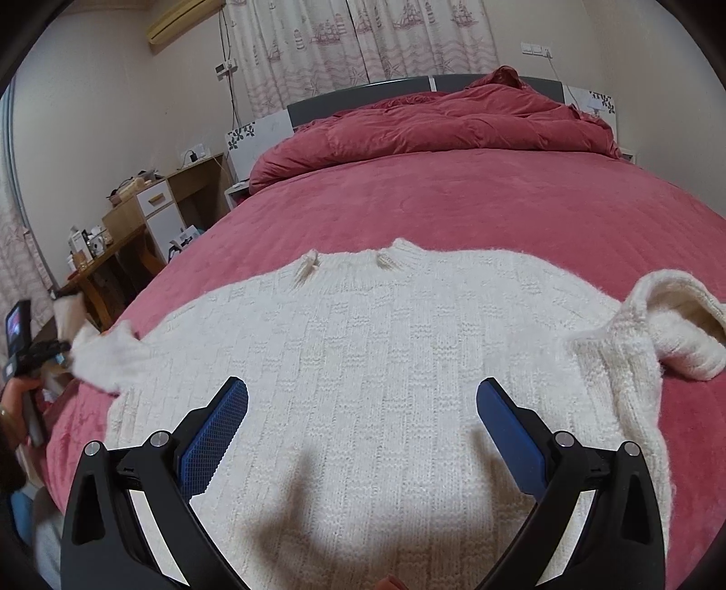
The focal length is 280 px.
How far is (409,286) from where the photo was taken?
0.835 feet

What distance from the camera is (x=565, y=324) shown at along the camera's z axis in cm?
17.0

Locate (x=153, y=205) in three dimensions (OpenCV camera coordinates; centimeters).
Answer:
(-123.3, -58.3, 122.6)

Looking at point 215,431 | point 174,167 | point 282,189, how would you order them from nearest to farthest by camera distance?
point 215,431 → point 282,189 → point 174,167

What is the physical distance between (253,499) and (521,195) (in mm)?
571

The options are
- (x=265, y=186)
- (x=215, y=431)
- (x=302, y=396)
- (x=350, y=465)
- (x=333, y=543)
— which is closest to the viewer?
(x=215, y=431)

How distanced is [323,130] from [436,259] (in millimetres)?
1040

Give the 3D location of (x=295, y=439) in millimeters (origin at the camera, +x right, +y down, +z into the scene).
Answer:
(-45, 89, 167)

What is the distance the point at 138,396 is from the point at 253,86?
2.135 m

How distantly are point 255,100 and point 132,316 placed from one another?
6.139 feet

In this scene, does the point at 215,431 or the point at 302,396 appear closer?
the point at 215,431

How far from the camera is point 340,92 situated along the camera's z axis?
4.642ft

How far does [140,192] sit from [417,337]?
174.1 cm

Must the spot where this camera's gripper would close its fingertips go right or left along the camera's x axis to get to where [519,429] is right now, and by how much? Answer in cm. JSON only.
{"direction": "right", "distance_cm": 4.7}

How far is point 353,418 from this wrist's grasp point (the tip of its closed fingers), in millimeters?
57

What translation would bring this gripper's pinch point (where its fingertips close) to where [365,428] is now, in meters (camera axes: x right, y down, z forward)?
(0.000, 0.041, 0.035)

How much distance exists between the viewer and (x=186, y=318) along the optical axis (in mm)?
301

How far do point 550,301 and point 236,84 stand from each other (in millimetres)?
2369

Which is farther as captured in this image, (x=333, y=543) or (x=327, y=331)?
(x=327, y=331)

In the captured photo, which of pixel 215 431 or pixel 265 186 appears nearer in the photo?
pixel 215 431

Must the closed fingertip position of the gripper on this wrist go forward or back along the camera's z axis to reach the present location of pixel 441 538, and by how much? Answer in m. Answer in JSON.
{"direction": "back", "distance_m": 0.029}

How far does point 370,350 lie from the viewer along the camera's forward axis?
8.38 inches

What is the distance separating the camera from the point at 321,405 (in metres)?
0.184

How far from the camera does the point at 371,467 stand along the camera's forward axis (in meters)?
0.143

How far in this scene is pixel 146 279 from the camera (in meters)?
1.286

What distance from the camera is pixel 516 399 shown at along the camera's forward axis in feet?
0.459

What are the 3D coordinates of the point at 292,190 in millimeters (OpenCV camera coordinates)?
(-213, -341, 772)
